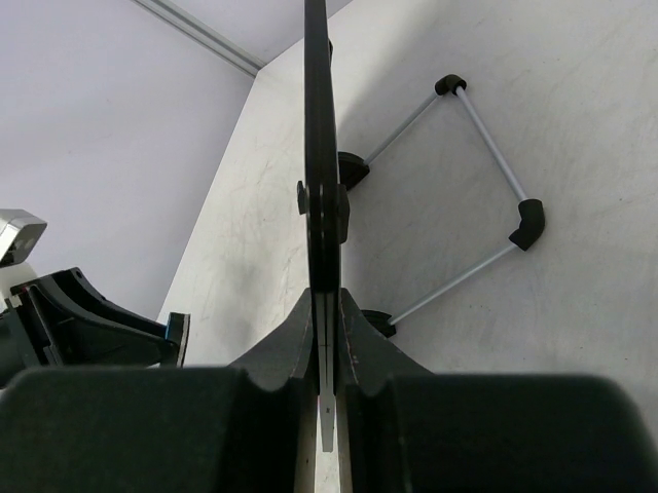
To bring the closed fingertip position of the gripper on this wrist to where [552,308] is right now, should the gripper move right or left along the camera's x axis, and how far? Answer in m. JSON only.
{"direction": "right", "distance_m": 0.101}

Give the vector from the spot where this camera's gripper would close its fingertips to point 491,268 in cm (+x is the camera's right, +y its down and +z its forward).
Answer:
(8.7, -0.9, 6.2)

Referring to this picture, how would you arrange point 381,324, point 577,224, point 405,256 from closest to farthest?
point 577,224 < point 381,324 < point 405,256

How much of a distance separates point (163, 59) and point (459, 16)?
626 millimetres

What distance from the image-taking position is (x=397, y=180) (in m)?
0.306

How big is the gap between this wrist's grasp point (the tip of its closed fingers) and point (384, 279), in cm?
13.4

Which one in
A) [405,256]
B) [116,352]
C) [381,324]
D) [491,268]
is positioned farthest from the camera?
[116,352]

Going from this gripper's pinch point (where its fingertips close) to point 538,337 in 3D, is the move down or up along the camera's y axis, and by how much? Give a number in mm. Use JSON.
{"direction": "down", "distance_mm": 21}

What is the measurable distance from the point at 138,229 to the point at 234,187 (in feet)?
0.801

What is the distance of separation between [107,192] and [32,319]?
48.4 cm

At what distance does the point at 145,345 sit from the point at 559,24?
1.219 feet

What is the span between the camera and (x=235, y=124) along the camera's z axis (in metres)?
0.827

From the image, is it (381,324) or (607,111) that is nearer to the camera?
(607,111)

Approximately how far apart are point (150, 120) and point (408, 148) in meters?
0.618

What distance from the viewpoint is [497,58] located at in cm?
26.4

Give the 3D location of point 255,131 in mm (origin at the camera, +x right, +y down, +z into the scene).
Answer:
(-125, -201, 671)

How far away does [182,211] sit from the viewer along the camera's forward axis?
79.6cm

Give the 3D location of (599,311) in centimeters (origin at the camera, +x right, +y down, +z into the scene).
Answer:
(11.1, 2.5, 16.3)

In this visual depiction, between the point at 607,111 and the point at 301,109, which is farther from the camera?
the point at 301,109

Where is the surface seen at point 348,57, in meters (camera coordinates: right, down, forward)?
(0.021, -0.227, 0.463)

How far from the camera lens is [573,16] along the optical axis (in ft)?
0.742

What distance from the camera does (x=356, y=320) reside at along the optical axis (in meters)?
0.107

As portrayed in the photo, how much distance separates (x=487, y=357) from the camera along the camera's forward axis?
19.6cm

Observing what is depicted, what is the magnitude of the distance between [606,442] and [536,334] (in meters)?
0.170

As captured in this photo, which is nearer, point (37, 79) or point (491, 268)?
point (491, 268)

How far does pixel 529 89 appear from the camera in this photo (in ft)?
0.763

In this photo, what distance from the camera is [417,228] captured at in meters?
0.269
